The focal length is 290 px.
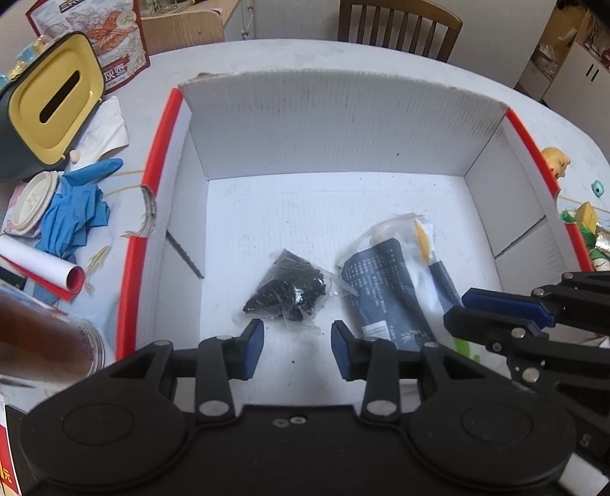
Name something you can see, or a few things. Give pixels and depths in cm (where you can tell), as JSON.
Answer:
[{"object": "yellow-lidded tissue holder", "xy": [50, 103]}, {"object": "printed pouch", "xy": [111, 38]}, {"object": "table", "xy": [553, 126]}, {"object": "blue glove", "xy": [76, 210], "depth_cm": 20.0}]

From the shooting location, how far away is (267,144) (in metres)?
0.218

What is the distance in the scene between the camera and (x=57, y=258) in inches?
7.53

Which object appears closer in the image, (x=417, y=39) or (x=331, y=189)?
(x=331, y=189)

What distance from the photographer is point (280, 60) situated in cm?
34.6

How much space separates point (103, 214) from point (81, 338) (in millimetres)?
122

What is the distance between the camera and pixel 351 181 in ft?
0.830

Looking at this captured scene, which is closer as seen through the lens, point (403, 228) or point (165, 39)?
point (403, 228)

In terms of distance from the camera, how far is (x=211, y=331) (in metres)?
0.196

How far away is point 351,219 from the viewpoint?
238 millimetres

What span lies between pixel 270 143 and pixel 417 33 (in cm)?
100.3

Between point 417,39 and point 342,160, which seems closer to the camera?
point 342,160

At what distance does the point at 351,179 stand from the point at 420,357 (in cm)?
19.6

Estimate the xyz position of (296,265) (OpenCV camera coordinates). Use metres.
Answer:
(-0.002, 0.003, 0.186)

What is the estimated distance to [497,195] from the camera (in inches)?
8.42

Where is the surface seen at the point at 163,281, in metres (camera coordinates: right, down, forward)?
(-0.070, 0.011, 0.134)

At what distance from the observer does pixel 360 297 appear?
18.7 centimetres

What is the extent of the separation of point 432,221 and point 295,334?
16.1cm
